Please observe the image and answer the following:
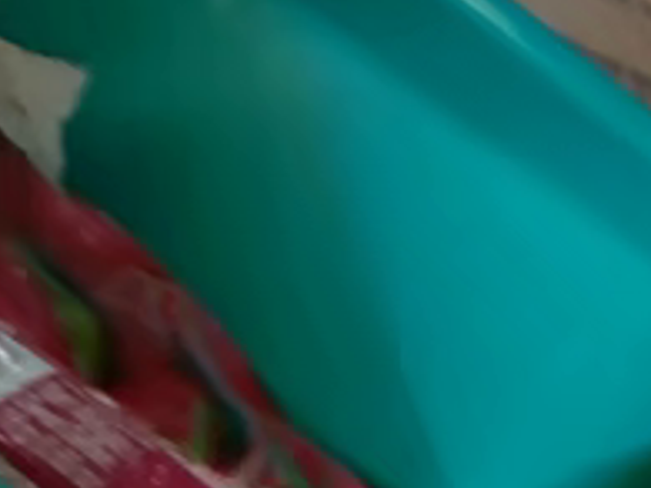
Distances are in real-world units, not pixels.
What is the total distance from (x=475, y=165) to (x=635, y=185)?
0.078ft

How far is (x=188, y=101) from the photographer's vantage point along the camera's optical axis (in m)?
0.16

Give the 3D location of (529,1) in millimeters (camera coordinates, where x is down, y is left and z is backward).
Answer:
(-35, -29, -168)

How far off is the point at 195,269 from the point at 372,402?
0.124ft

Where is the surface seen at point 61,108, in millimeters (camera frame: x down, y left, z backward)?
(-19, 38, -154)

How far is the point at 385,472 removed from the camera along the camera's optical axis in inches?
7.26

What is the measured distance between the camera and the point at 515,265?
177 millimetres

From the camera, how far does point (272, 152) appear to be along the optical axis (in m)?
0.16

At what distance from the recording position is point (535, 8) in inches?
6.65

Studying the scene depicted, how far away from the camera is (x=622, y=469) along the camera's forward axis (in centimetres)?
19.3

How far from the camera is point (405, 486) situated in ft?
0.61

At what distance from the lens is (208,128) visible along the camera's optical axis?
0.528ft

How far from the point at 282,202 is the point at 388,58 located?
2.6cm

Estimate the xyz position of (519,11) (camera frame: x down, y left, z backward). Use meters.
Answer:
(-0.031, -0.025, -0.154)

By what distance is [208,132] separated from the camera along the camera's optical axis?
0.16m

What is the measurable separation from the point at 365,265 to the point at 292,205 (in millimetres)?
16
